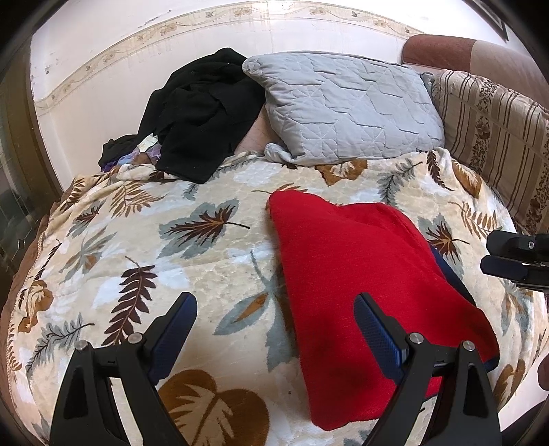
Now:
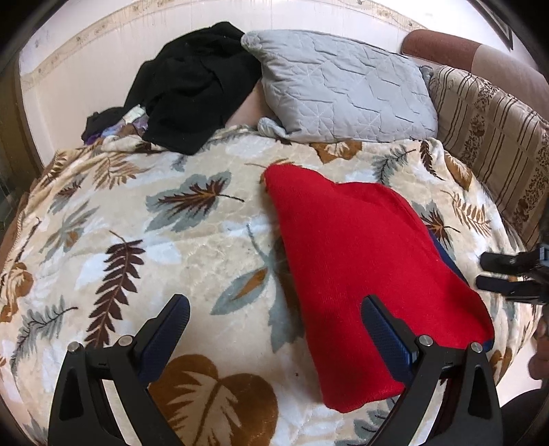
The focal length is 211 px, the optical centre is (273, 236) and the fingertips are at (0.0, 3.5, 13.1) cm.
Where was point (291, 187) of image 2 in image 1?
[293, 212]
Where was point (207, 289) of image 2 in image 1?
[211, 311]
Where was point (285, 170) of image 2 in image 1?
[288, 196]
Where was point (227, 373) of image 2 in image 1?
[225, 387]
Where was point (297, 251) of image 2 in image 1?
[294, 274]
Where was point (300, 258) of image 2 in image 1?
[297, 279]
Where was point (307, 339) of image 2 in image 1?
[300, 357]
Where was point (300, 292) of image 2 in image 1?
[295, 312]
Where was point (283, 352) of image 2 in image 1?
[278, 371]
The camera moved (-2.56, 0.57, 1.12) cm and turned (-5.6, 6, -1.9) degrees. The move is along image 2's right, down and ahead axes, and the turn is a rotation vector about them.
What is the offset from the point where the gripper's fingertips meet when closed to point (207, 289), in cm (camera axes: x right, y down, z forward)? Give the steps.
Match in image 1: (211, 311)
Lens distortion: small
Corrected for the turn = (211, 311) rotated by (5.6, -6, 1.9) degrees = (186, 288)
Parallax in x = 186 - 207 = -21 px
Pixels from centre = 186 - 273 = -87 px
Depth = (focal length * move right - pixels from centre * move ahead) / parallax = (211 * (-2.56) - (-87) * 1.12) / (-21) = (-540.16 - (-97.44)) / (-21) = -442.72 / (-21) = 21.1 cm
Right of the camera ≈ -7.0 cm
Down from the camera ≈ 5.6 cm
From the fingertips = (right, down, depth) - fingertips = (-7.0, 5.6, 21.1) - (0.0, 3.5, 13.1) = (-7.0, 2.1, 8.0) cm
If I closed now, would that point be between the fingertips? no
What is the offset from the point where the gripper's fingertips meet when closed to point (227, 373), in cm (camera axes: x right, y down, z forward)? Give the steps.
Match in image 1: (225, 387)
Lens distortion: too large to triangulate
Depth by eye ≈ 14.6 cm
Right of the camera ≈ -3.8 cm
Down from the camera ≈ 11.4 cm
From the fingertips = (right, down, depth) - fingertips = (-3.8, 11.4, 14.6) - (0.0, 3.5, 13.1) = (-3.8, 7.9, 1.5) cm
If I closed now, would that point be between the fingertips? no
